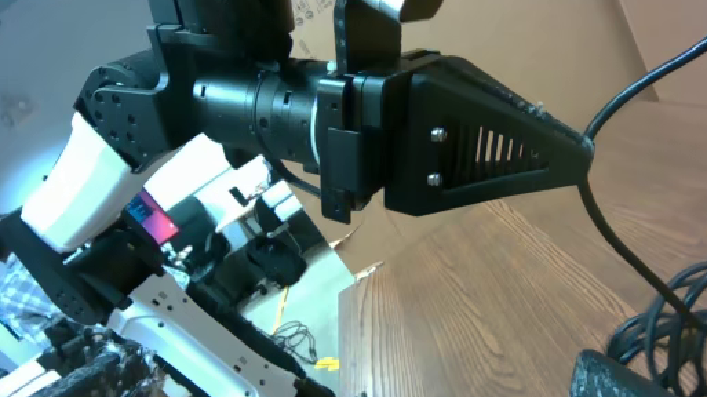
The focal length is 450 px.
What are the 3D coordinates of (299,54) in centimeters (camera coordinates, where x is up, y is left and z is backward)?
(28.9, 10.7, -90.7)

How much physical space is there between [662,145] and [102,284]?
2.819 ft

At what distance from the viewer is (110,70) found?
0.26 meters

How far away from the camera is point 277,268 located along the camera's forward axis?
137.64 inches

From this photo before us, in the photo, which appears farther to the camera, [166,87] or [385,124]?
[166,87]

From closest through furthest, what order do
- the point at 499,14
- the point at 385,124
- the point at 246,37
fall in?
the point at 385,124, the point at 246,37, the point at 499,14

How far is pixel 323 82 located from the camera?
182 mm

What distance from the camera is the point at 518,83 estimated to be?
3.101ft

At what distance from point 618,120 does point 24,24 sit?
13.209 feet

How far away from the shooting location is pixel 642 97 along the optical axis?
944 millimetres

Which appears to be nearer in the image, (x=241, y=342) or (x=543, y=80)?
(x=241, y=342)

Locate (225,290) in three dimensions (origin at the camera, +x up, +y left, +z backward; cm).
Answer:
(-72.4, 100.9, -355.9)

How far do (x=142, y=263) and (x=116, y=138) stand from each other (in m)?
0.20

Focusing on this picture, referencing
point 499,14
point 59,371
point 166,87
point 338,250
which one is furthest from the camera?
point 59,371

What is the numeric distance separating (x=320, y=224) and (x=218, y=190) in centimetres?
273.4

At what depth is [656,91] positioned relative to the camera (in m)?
0.89

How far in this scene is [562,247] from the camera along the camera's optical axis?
0.69 metres

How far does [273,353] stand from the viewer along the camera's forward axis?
483 millimetres

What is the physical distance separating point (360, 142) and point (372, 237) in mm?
849

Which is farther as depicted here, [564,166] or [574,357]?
[574,357]

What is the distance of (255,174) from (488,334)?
3118mm

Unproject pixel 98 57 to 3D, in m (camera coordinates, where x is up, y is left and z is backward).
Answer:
(1.083, 1.953, -3.497)

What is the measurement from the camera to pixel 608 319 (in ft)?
1.72
